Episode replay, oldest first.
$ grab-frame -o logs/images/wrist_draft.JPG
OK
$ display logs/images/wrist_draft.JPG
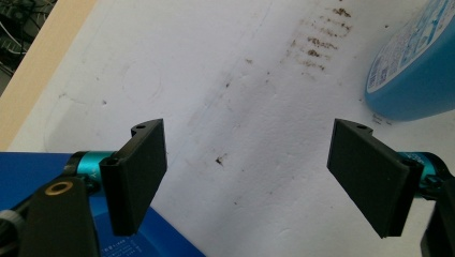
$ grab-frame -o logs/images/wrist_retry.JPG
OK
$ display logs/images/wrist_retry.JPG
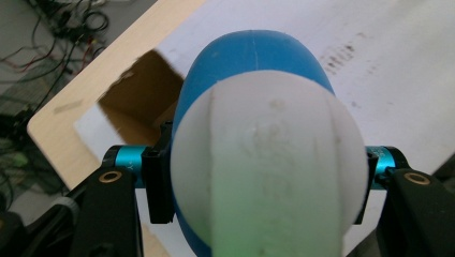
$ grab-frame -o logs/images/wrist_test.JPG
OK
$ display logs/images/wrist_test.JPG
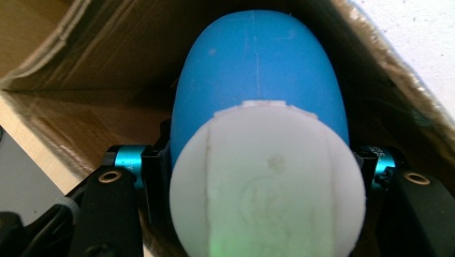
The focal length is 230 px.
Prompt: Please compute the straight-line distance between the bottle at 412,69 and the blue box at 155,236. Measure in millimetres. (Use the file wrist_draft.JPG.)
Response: 220 mm.

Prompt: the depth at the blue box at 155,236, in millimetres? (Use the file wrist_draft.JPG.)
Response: 203 mm.

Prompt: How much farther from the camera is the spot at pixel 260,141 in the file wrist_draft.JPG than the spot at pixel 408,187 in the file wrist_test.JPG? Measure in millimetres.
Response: 154 mm.

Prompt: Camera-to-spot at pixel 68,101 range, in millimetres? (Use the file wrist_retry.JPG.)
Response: 482 mm.

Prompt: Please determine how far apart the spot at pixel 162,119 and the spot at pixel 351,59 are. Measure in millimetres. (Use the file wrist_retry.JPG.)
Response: 357 mm.

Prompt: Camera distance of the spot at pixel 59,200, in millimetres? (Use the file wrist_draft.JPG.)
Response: 61 mm.

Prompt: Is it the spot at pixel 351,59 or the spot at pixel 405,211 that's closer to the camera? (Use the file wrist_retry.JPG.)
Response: The spot at pixel 405,211.

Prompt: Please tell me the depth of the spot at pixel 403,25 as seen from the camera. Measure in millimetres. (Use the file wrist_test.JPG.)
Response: 204 mm.

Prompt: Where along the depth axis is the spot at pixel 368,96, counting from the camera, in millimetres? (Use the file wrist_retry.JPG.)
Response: 402 mm.

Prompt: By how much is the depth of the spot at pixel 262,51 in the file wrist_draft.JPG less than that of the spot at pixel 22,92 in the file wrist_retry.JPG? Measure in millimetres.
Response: 1033 mm.

